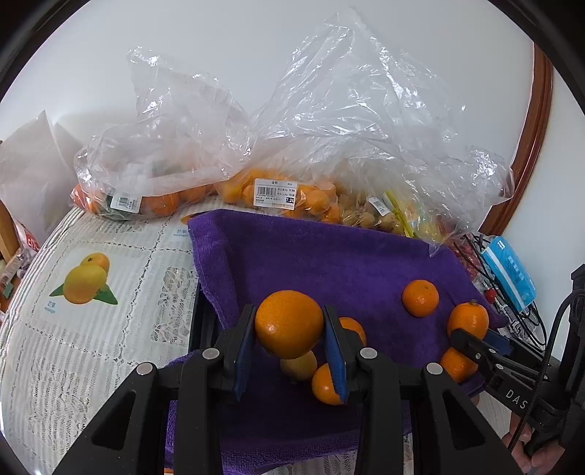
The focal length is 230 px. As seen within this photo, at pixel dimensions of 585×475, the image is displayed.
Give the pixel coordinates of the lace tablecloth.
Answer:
[91,329]

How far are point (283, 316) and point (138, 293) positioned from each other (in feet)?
0.479

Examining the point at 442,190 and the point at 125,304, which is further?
the point at 442,190

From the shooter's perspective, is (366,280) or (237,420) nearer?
(237,420)

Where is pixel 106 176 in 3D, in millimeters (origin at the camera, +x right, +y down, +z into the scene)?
(-197, -84, 172)

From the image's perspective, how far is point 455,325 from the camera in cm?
19.0

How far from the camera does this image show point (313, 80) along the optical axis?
146 mm

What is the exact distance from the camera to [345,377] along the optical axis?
0.067m

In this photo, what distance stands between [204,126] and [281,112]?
2.60 inches

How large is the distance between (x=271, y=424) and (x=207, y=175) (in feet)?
0.624

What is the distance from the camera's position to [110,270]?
0.170 m

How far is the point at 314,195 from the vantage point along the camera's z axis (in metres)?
0.286

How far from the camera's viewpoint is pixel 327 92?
136 millimetres

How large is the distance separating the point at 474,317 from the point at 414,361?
8.8 centimetres

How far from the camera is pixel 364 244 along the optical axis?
0.259 meters

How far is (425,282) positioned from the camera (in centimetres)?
21.1

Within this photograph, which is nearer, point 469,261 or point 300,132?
point 300,132

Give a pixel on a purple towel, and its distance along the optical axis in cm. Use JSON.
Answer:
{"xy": [329, 263], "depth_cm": 24.6}

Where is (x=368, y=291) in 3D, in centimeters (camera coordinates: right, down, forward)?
(8.5, 4.0, 22.8)
